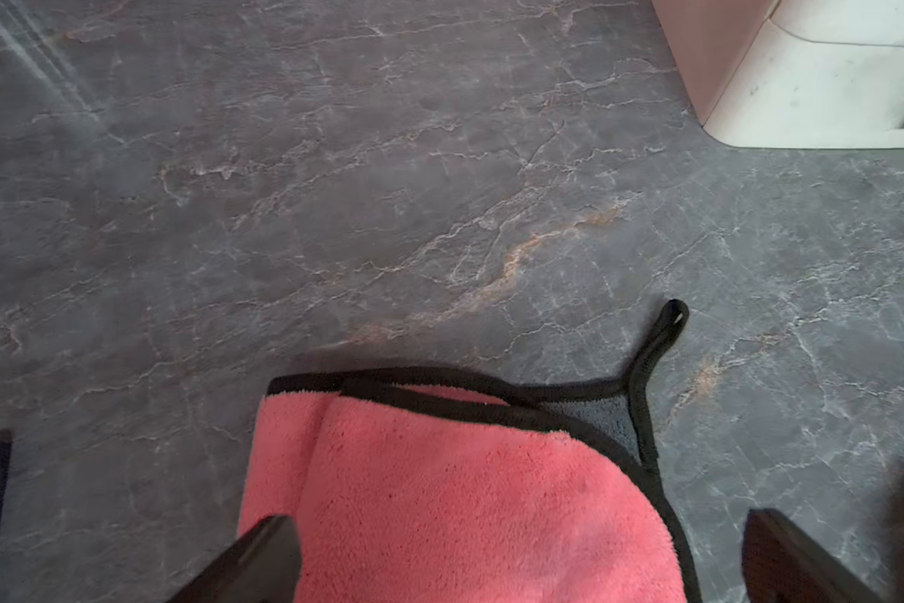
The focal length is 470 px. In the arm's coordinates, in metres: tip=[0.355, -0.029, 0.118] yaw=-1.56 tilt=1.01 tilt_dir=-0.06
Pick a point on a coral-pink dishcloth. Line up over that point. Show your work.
Coral-pink dishcloth: pixel (490, 560)
Where the gripper would land: (492, 548)
Error right in the image ≈ 0.000 m
Error up in the image ≈ -0.004 m
Image right, in the arm's axes = (cos(yaw), sin(yaw)) = (cos(-1.56), sin(-1.56)) = (0.011, -1.000)
Image up, in the arm's axes = (-sin(yaw), cos(yaw)) = (1.000, 0.011)
Move = error right × image right + error up × image up = 0.000 × (0.011, -1.000) + (-0.004) × (1.000, 0.011) = (-0.004, 0.000) m
Goal = tip + move = (0.355, -0.029) + (-0.004, 0.000) = (0.351, -0.029) m
Length of the move = √((-0.004)² + 0.000²) = 0.004 m
Lined up before the move (within 0.02 m)? 0.004 < 0.02, so yes
